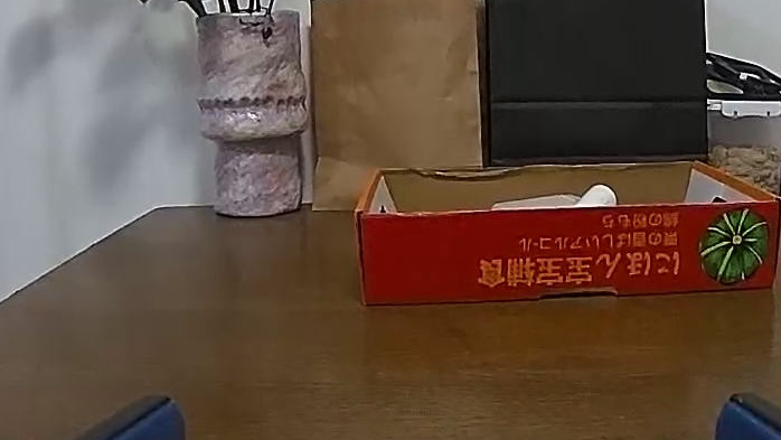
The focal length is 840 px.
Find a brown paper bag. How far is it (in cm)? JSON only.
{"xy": [396, 94], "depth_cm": 98.1}
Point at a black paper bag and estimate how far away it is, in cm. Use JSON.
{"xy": [594, 44], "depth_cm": 92.6}
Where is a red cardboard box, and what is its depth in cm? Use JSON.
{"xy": [566, 253], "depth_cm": 61.1}
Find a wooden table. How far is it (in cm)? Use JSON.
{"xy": [458, 436], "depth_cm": 40.4}
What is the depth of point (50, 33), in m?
1.037
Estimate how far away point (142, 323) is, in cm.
58.4
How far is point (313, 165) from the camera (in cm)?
102.8
